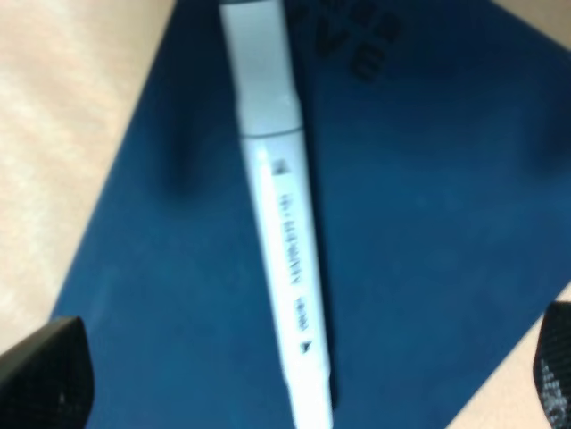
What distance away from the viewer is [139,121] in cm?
16.4

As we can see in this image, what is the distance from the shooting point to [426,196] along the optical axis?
177 millimetres

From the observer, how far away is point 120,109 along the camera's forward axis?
16.8 centimetres

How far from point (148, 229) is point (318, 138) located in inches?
2.45

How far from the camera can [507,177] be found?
0.176 metres

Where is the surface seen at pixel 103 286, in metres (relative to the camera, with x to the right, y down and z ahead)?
(-0.061, 0.025, 0.184)

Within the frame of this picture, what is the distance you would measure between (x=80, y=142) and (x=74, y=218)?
0.092 feet

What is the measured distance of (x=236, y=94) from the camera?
0.522 ft

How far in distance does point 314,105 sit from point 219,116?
29mm

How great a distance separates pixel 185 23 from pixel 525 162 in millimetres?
113

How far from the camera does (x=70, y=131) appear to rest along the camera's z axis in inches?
6.78

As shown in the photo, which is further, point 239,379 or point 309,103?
point 239,379

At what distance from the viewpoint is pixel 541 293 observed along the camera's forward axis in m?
0.198

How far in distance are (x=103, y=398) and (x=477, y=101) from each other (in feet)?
0.549

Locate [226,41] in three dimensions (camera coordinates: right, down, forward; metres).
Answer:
(-0.016, -0.048, 0.153)

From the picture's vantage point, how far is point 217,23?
152mm

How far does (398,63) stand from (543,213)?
7.4 centimetres

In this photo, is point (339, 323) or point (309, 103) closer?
point (309, 103)

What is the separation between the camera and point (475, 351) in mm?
207

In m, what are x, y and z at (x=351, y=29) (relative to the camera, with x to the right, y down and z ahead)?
(0.019, -0.051, 0.153)
